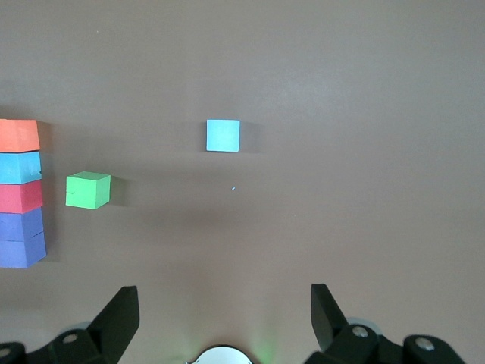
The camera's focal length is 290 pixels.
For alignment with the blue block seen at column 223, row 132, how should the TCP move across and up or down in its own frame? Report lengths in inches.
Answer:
1 in to the left, 4 in up
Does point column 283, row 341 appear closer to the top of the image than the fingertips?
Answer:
no
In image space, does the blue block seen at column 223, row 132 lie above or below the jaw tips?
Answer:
above
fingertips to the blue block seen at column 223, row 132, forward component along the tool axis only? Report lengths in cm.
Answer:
40 cm
